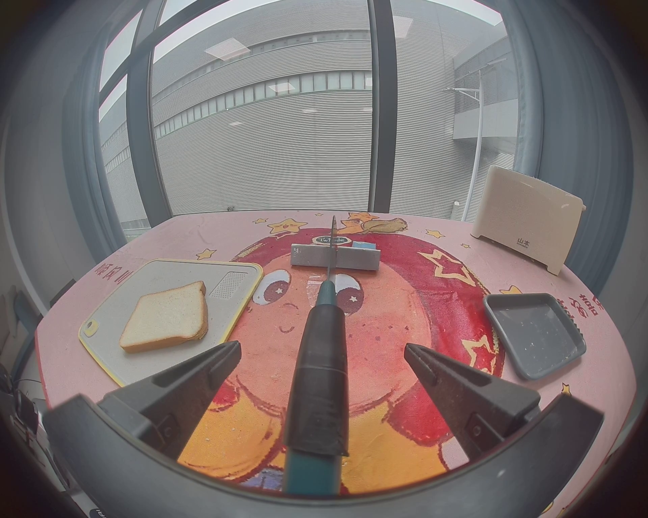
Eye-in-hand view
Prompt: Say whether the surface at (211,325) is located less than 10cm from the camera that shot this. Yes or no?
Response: no

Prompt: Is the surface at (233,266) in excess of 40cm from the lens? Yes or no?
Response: no

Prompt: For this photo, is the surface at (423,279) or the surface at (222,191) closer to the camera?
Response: the surface at (423,279)

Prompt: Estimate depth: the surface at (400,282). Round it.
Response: 19cm

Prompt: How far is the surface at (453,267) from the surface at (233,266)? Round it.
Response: 31cm

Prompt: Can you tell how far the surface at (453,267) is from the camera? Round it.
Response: 22cm

